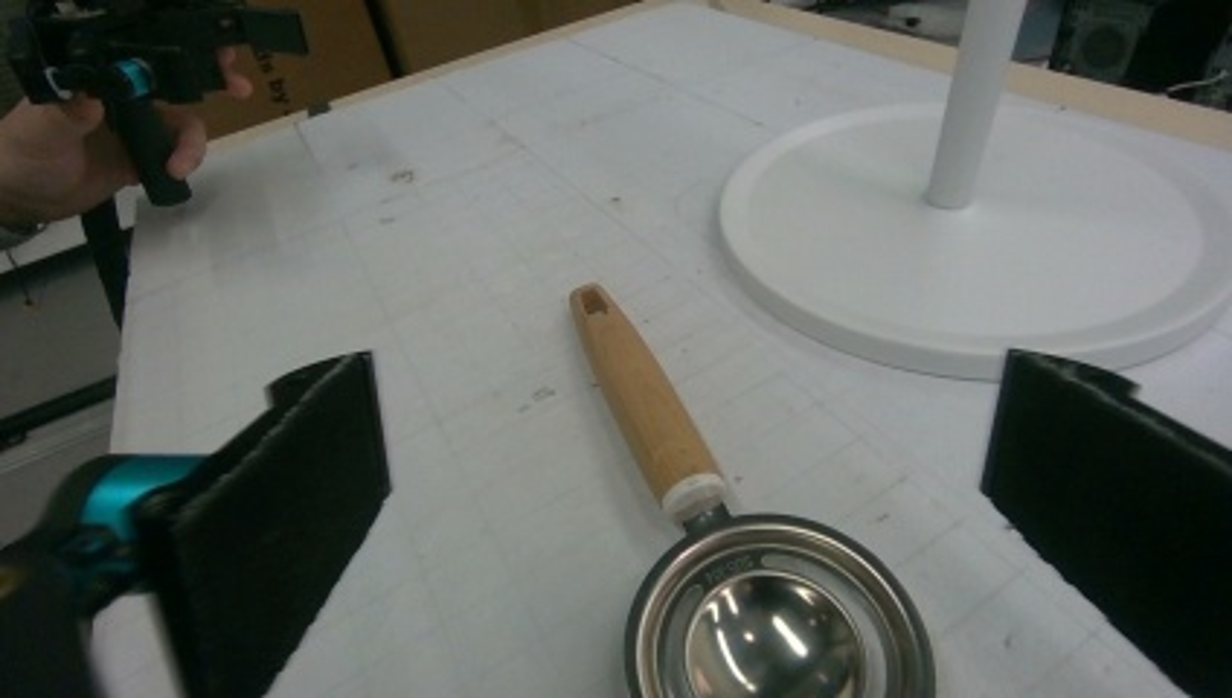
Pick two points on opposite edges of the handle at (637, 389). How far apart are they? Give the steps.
Actual size ≈ 2.2 cm
Endpoints: (607, 406), (663, 376)
Apparent size = sqrt((663 - 607)^2 + (406 - 376)^2) = 64 px
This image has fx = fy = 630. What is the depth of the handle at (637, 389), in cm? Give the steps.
Distance = focal length * actual size / apparent size = 630 * 2.2 / 64 = 21.7 cm
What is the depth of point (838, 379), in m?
0.231
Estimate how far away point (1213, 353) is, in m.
0.214
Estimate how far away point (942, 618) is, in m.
0.164
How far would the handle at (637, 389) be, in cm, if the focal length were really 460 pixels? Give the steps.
Distance = focal length * actual size / apparent size = 460 * 2.2 / 64 = 15.8 cm
